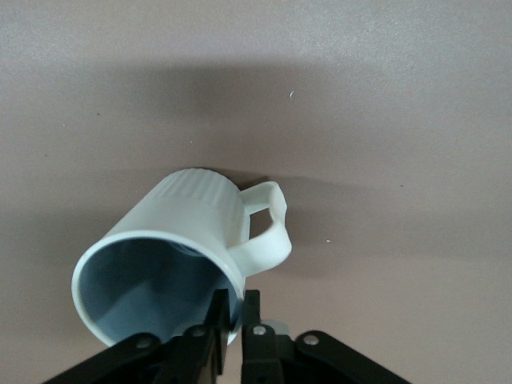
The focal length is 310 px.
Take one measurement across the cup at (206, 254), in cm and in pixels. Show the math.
Physical size ≈ 10.1 cm
Endpoints: (79, 259), (289, 252)
Apparent size = √((289 − 79)² + (259 − 252)²) = 210 px
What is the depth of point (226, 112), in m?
0.209
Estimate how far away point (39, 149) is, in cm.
23.4
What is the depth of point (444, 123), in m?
0.197
